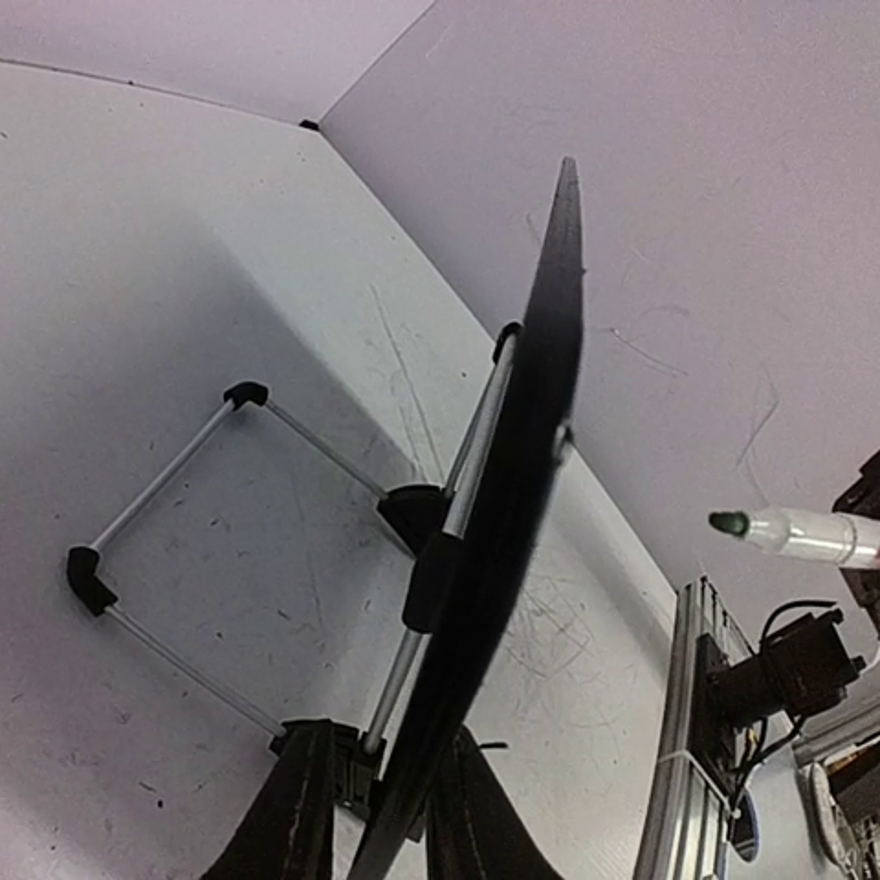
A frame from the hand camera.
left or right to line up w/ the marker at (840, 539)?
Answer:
Right.
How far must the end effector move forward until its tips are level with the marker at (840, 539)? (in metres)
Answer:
0.005 m.
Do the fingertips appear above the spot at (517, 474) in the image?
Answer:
No.
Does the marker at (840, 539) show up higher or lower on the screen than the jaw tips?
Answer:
Higher.
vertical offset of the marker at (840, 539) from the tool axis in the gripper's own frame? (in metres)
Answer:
Up: 0.035 m.
